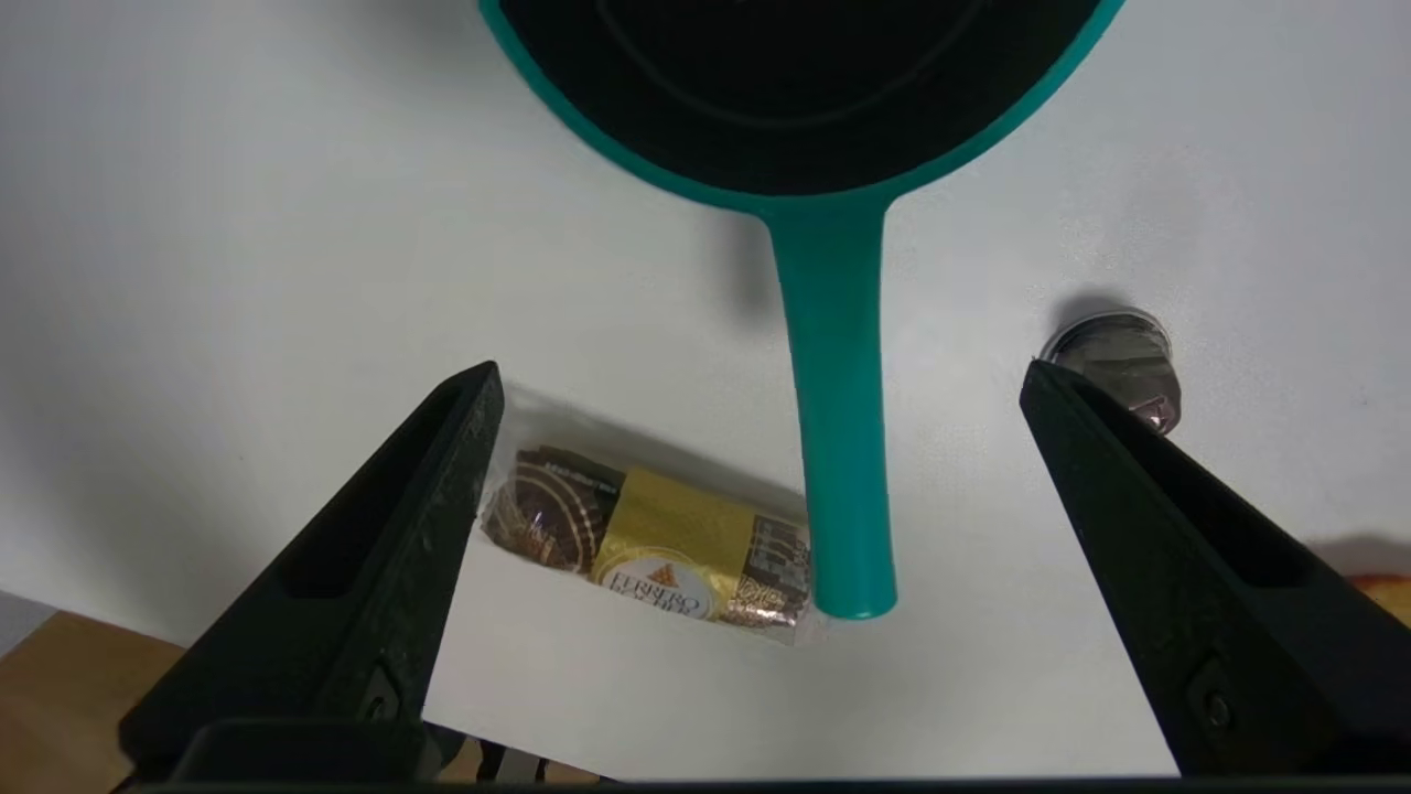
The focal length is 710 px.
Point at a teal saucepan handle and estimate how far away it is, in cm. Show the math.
Pixel: (825, 238)
Endpoints: (824, 209), (836, 615)
Size in pixels = sqrt((836 - 824)^2 + (615 - 209)^2) = 406 px
Physical size: about 8.2 cm
Distance from the camera = focal length * physical size / size in pixels = 710 * 8.2 / 406 = 14.3 cm
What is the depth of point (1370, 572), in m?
0.236
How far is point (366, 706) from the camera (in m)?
0.072
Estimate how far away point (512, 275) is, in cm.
20.7
